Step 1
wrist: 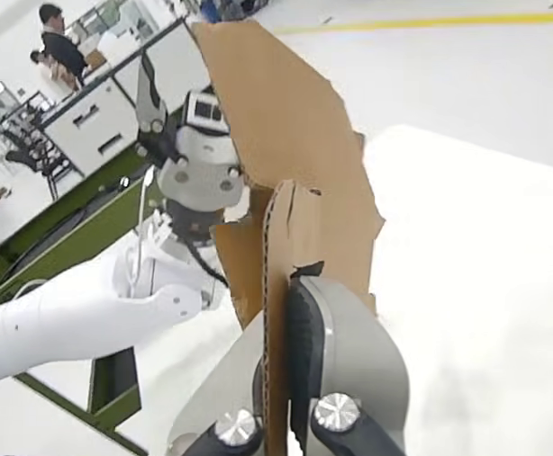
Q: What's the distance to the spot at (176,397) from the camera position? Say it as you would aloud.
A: Fifty-six centimetres
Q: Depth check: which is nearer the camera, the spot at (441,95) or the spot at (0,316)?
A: The spot at (0,316)
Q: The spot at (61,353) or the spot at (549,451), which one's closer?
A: The spot at (549,451)
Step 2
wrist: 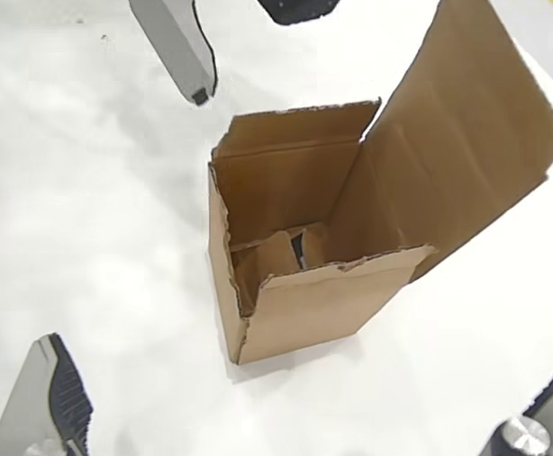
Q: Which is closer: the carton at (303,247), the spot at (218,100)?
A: The carton at (303,247)
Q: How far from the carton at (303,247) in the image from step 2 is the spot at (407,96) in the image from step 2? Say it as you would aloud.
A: Twelve centimetres
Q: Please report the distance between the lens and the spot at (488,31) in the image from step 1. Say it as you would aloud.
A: Two hundred fifty-seven centimetres
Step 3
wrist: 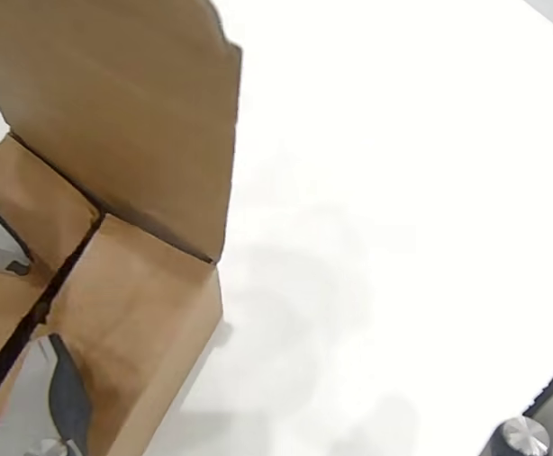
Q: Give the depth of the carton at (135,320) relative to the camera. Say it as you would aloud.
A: Twelve centimetres
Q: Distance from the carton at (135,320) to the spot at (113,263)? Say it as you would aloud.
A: Two centimetres
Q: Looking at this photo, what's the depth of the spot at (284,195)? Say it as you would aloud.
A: Twenty-four centimetres
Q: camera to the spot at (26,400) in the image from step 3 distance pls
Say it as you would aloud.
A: Nine centimetres
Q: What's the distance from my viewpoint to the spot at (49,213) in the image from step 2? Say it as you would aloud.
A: Twenty-eight centimetres
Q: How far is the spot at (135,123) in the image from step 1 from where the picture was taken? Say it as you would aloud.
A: One hundred eighty centimetres
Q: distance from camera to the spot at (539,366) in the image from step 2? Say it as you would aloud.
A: Twenty-seven centimetres
